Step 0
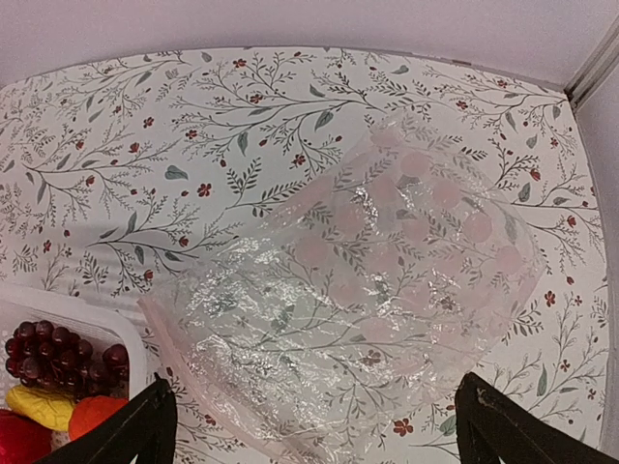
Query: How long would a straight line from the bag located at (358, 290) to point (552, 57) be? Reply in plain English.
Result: From the bag located at (358, 290) to point (552, 57) it is 453 mm.
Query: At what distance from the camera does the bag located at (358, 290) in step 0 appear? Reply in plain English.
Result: Relative to the camera, the bag located at (358, 290) in step 0 sits at a depth of 304 mm.
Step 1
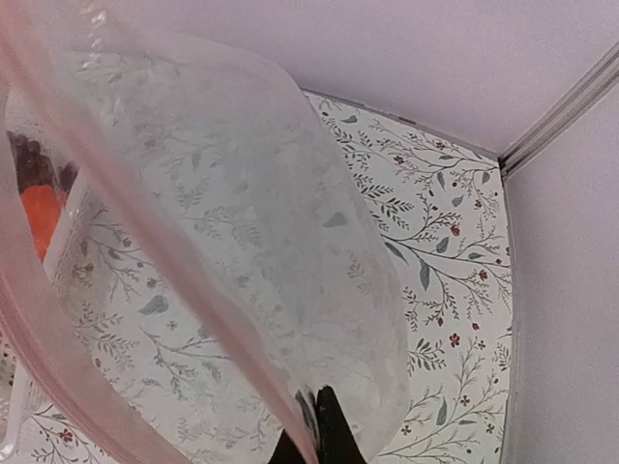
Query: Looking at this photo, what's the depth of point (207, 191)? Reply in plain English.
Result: In camera coordinates, point (207, 191) has a depth of 329 mm.
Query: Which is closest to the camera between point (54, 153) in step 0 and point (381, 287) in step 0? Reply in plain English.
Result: The nearer to the camera, of point (54, 153) in step 0 and point (381, 287) in step 0, is point (381, 287) in step 0.
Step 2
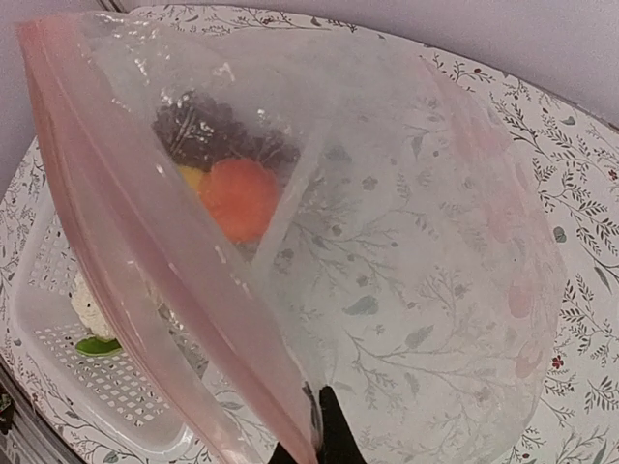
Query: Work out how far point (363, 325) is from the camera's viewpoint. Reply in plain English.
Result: The camera depth at point (363, 325) is 297 mm.
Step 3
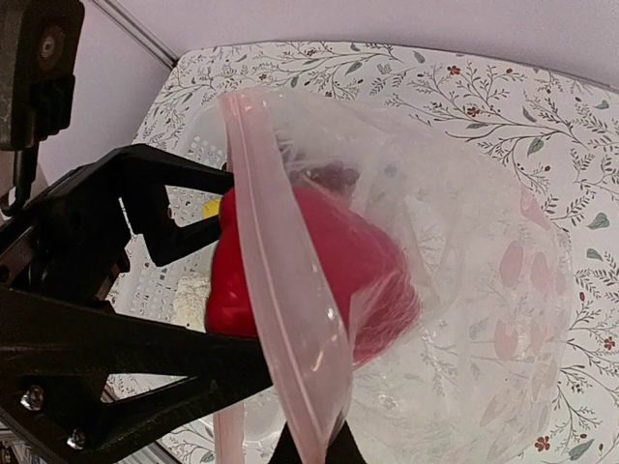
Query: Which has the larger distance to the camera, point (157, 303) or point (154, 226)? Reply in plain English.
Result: Out of point (157, 303) and point (154, 226), the one further from the camera is point (157, 303).
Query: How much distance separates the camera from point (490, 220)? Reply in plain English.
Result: Relative to the camera, point (490, 220) sits at a depth of 305 mm.
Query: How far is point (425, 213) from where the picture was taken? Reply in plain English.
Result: The distance from the camera to point (425, 213) is 319 mm.
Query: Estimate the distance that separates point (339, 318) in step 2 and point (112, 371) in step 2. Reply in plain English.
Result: Point (339, 318) in step 2 and point (112, 371) in step 2 are 230 mm apart.
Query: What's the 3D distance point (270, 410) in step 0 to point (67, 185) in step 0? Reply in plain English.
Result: Point (270, 410) in step 0 and point (67, 185) in step 0 sit about 380 mm from each other.
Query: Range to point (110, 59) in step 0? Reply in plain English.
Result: The image puts point (110, 59) in step 0 at a depth of 433 mm.
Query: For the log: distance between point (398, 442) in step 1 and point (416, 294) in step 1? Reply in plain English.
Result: As the crow flies, point (398, 442) in step 1 to point (416, 294) in step 1 is 176 mm.
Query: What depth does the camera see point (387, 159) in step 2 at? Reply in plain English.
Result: The distance between the lens and point (387, 159) in step 2 is 337 mm.
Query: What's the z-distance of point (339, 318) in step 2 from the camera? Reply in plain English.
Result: The camera sees point (339, 318) in step 2 at a depth of 302 mm.
